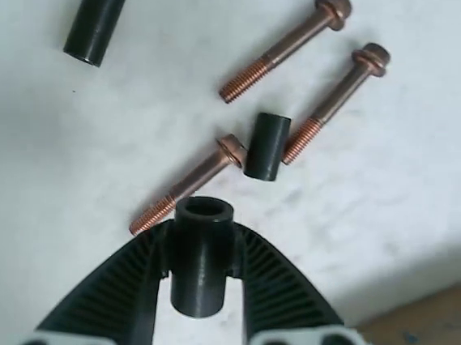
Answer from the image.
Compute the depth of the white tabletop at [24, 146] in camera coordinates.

18.3 cm

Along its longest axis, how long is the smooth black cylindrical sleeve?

4.2 cm

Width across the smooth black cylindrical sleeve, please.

2.1 cm

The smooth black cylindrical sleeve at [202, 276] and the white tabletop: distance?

11.9 cm

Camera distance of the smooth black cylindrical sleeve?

12.2 cm

